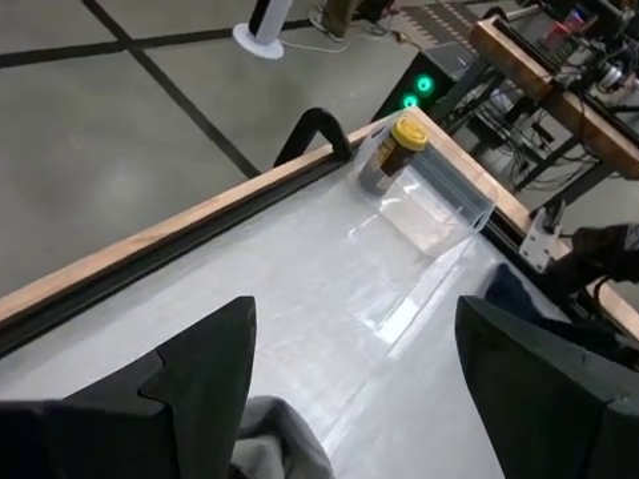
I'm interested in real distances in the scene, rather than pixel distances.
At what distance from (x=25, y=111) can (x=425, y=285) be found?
1526 millimetres

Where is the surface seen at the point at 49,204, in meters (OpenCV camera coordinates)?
(-0.821, -0.107, 1.308)

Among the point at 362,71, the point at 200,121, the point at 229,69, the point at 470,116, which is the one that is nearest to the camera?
the point at 200,121

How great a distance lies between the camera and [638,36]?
138.2 centimetres

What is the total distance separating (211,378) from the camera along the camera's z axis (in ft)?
0.24

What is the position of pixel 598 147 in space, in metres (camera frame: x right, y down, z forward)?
(0.915, -0.303, 1.402)

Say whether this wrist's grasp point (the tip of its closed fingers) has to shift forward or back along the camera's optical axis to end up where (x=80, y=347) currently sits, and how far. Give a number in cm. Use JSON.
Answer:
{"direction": "forward", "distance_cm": 23.5}

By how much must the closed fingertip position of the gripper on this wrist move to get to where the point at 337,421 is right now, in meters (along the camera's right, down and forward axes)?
(0.007, 0.152, 0.297)

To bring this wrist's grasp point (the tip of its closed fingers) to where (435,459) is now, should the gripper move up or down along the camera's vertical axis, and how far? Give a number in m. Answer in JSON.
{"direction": "down", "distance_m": 0.200}

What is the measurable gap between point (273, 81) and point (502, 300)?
6.362 feet

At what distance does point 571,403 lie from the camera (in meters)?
0.06

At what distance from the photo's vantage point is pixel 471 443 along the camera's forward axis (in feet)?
1.50

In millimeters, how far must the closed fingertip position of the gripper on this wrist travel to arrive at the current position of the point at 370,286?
421

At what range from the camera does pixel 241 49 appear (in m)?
2.27

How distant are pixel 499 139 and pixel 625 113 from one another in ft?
3.33

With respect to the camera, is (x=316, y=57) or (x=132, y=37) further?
(x=316, y=57)

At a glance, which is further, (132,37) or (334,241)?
(132,37)

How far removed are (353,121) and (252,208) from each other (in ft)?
6.43

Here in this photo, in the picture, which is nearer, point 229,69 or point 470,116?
point 229,69

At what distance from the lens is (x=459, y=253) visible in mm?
641

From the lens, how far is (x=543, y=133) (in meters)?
2.75

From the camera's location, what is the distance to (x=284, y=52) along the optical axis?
8.051ft

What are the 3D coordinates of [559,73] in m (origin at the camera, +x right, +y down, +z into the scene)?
(0.828, -0.571, 1.477)

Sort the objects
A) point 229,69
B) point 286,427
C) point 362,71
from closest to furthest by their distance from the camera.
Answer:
point 286,427 < point 229,69 < point 362,71

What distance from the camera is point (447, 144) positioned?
32.99 inches

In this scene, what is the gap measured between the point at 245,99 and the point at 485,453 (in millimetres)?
1901

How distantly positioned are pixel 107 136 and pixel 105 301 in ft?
4.53
